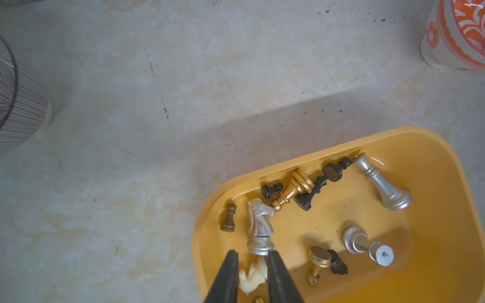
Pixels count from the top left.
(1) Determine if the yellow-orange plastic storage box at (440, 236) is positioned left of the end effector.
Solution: No
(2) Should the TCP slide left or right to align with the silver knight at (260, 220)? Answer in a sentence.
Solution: In the photo, the silver knight at (260, 220) is found to the right of the gripper.
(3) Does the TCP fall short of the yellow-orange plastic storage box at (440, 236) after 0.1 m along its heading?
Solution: No
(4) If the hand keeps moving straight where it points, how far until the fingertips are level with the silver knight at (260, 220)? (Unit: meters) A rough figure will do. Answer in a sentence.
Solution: For the fingertips to be even with the silver knight at (260, 220), the arm must advance 0.07 m.
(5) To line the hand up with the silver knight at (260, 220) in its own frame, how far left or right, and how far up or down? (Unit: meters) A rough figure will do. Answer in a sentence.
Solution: In the gripper's frame, pointing the fingers straight at the silver knight at (260, 220) calls for a shift of 0.01 m to the right and 0.05 m down.
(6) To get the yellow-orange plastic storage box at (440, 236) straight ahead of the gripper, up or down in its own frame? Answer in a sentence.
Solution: To aim directly at the yellow-orange plastic storage box at (440, 236), the end effector must shift, in its own frame, down.
